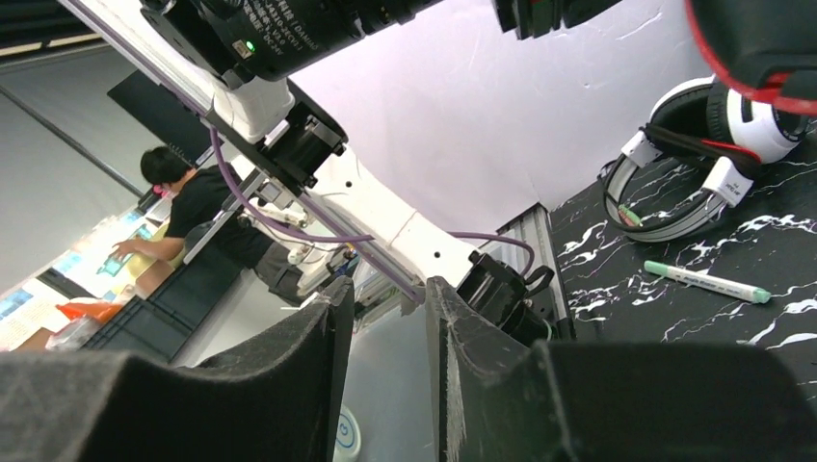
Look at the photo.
> in the photo, does the white-and-black headphones at x=719, y=127 have to go down or up to get to the green marker at x=747, y=293?
Down
> Need to move the gripper away from the white-and-black headphones at x=719, y=127 — which way sideways should it go?
Left
> Name the horizontal side of the green marker at x=747, y=293, as seen in the picture, where the gripper is.
Left
> Assess: does a 3 inches forward motion of the gripper take the fingertips past the green marker at x=747, y=293?
Nope
